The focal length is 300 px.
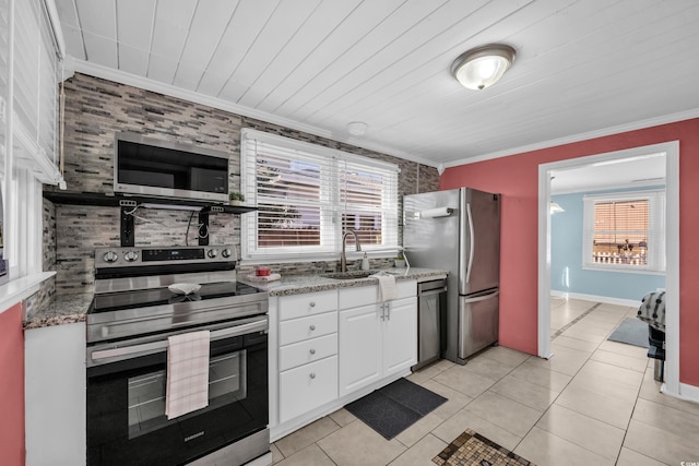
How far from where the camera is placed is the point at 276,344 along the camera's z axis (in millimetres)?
1957

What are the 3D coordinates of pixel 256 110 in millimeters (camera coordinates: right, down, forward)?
(-767, -1004, 2504)

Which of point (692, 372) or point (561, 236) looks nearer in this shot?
point (692, 372)

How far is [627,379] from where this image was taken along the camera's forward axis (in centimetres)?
282

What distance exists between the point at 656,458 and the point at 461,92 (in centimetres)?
258

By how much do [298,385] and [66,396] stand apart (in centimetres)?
119

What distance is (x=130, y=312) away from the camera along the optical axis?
1423 millimetres

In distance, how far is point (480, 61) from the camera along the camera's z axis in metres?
1.70

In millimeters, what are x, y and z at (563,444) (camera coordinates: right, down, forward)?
(1357, 1347, 1938)

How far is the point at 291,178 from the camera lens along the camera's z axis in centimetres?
279

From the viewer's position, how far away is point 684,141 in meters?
2.51

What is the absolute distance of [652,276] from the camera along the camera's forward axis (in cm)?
534

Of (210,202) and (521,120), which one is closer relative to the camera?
(210,202)

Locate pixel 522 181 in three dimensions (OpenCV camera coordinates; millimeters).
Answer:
(1974, -585, 3479)

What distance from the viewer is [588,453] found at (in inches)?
73.1

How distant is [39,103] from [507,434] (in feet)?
10.3

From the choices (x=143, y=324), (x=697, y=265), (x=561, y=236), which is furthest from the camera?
(x=561, y=236)

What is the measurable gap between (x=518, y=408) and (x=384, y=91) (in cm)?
259

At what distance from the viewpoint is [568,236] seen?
6309mm

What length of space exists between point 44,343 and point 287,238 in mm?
1706

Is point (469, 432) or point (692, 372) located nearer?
point (469, 432)

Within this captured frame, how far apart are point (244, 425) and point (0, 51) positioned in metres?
1.87

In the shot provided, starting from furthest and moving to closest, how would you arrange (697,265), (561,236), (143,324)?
(561,236) > (697,265) > (143,324)
